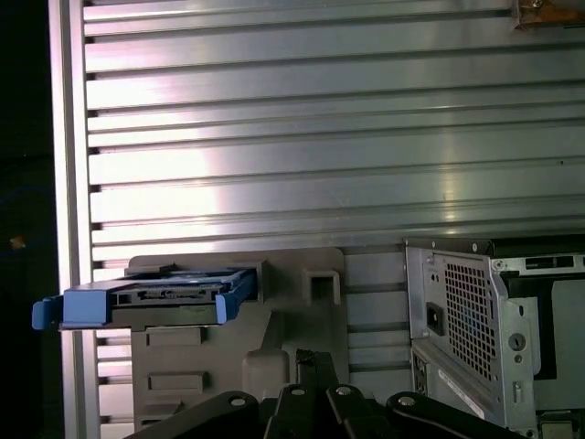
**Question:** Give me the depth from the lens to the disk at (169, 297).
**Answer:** approximately 21.6 cm

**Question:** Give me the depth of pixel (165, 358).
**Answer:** approximately 35.8 cm

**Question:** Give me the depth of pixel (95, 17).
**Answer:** approximately 38.2 cm

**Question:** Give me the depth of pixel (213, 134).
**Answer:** approximately 37.5 cm

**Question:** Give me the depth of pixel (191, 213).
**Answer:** approximately 37.3 cm

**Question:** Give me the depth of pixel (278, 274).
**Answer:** approximately 36.4 cm

